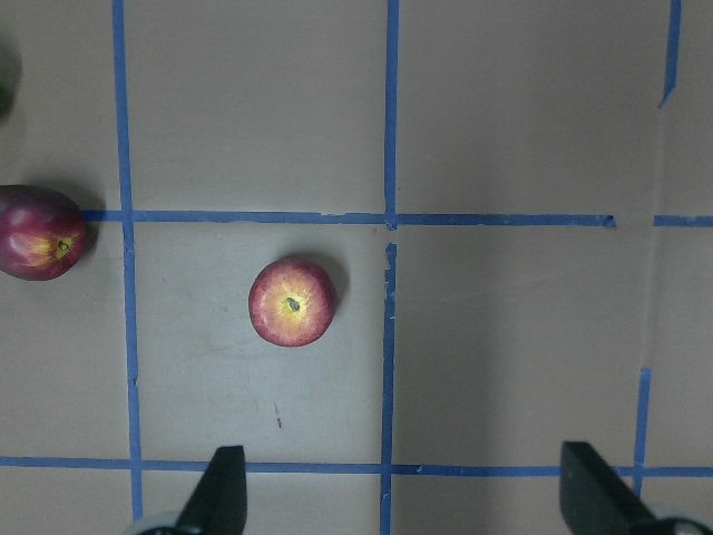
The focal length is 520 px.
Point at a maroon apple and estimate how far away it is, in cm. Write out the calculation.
Pixel: (38, 232)
Edge pixels: (44, 188), (44, 280)
Size in the image = 280 - 188 = 92 px
True size: about 7.7 cm
Distance from the camera = focal length * true size / size in the image = 520 * 7.7 / 92 = 43.5 cm
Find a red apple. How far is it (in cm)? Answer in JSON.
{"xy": [292, 302], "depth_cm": 42.1}
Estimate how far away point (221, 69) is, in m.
0.454
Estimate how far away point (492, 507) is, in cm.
50.1
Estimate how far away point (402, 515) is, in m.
0.503
